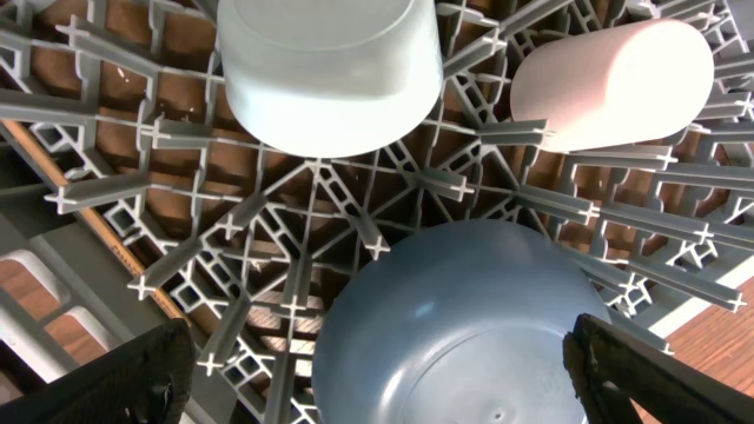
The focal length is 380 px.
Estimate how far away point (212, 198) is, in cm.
25.7
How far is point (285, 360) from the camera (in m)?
0.28
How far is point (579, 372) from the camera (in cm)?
8.5
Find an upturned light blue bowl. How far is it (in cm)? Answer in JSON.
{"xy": [471, 330], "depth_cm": 19.2}
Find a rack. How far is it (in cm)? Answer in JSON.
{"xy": [295, 236], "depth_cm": 27.0}
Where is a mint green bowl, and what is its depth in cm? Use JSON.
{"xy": [330, 71], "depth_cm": 15.8}
